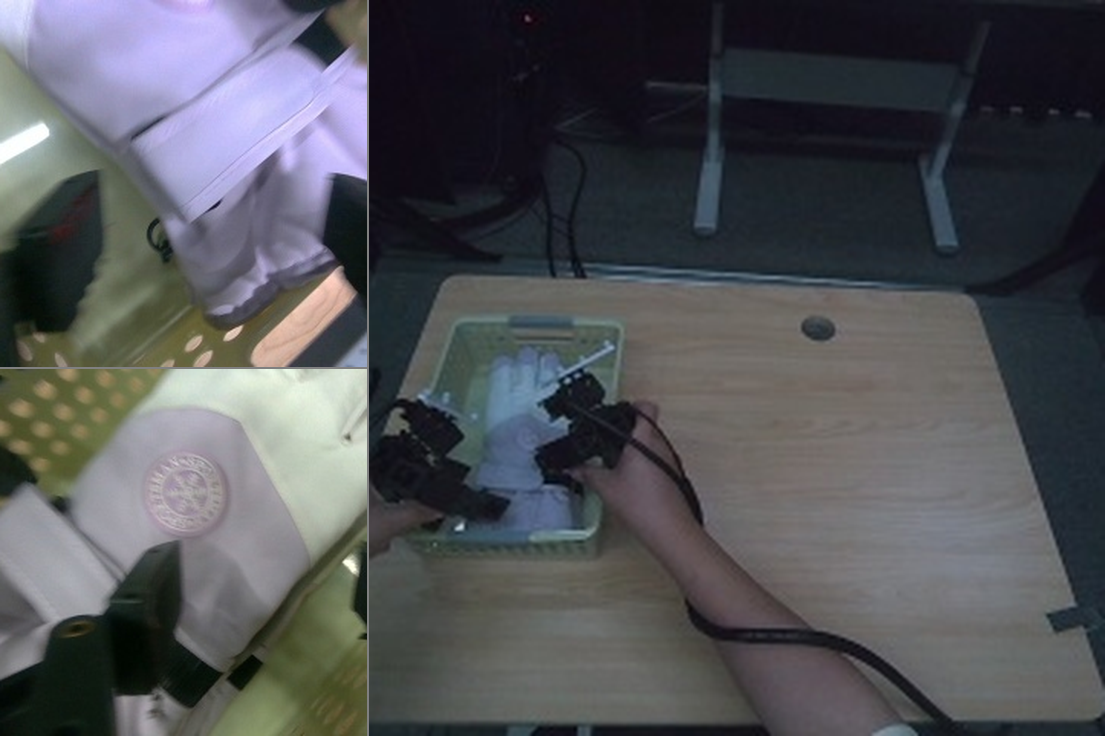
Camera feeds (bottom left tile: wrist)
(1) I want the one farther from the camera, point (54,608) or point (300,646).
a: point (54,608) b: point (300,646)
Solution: b
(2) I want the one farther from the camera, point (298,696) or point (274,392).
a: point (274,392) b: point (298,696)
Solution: b
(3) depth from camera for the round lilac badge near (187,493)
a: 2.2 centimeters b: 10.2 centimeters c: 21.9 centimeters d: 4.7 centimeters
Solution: b
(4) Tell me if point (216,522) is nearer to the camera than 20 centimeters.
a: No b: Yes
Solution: b
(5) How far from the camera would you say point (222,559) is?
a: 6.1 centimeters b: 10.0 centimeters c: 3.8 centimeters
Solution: b
